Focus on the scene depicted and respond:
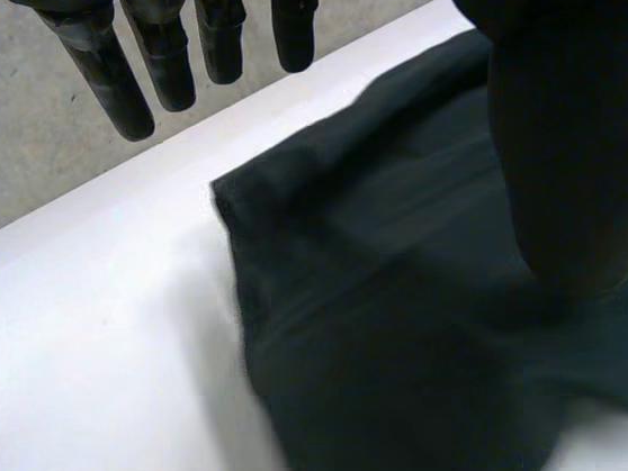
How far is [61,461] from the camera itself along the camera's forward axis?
10.31 inches

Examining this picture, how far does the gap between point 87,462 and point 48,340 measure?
0.411 feet

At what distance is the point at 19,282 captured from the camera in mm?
424

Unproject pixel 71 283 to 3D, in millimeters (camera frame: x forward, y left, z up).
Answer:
(398, 221, -44)

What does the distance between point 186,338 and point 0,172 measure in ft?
1.342

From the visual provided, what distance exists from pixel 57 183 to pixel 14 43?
171 millimetres

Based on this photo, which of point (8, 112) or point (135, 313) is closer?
point (135, 313)

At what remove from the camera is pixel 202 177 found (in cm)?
48.9

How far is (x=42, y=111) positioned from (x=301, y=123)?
32.3cm

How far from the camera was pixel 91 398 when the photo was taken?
29.2 cm

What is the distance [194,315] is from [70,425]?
4.12 inches

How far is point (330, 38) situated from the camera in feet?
2.180

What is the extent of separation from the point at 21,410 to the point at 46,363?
0.121ft

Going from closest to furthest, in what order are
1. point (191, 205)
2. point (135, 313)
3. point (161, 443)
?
point (161, 443) < point (135, 313) < point (191, 205)

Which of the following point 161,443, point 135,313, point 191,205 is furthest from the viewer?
point 191,205

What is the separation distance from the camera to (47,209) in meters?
0.558

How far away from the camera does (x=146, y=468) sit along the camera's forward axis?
249 millimetres

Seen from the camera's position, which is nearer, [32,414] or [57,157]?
[32,414]

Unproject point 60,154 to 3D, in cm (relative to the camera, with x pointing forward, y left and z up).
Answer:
(56.5, 32.9, 10.5)

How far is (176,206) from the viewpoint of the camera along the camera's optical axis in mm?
456

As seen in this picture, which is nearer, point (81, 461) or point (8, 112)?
point (81, 461)

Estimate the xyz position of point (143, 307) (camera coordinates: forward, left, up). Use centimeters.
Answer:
(34.8, 13.5, -5.7)

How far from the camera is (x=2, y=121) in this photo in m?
0.526
